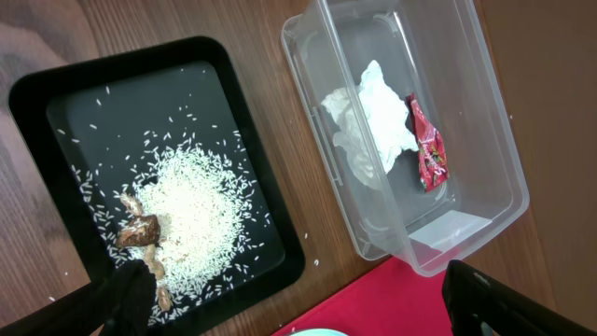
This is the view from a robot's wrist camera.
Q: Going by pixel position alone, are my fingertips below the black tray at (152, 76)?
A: Yes
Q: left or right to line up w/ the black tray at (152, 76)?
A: Left
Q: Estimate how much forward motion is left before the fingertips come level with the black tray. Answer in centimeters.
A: 25.4 centimetres
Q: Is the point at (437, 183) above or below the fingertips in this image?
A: Above
